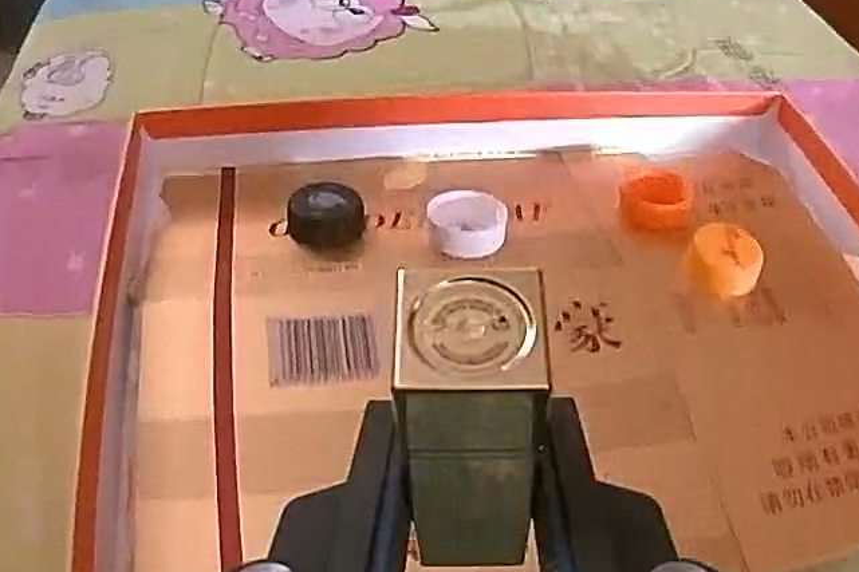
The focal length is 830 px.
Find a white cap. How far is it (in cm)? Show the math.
Position in the image: (464, 221)
Opposite edges: (426, 225), (508, 225)
Apparent size = 508 − 426 = 82 px
True size ≈ 3.1 cm
Depth = focal length × true size / apparent size = 830 × 3.1 / 82 = 31.4 cm
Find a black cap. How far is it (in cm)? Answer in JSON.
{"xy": [322, 209], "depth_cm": 30.8}
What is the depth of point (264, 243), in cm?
30.8
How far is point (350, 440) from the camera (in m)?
0.245
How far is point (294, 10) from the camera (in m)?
0.475
